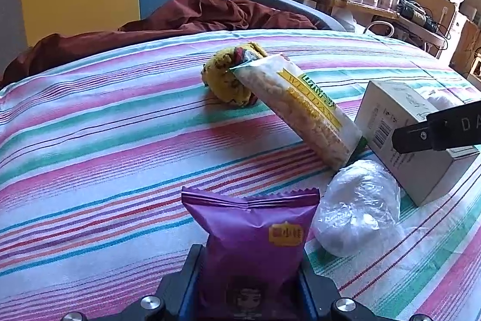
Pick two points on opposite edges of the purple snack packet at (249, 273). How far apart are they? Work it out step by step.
Real size ~ 5.0 cm
Endpoints: (249, 320), (250, 197)
Size in the image = sqrt((250 - 249)**2 + (320 - 197)**2) = 123 px
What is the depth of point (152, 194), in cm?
15.0
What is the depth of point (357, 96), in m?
0.268
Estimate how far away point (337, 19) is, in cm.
90.2
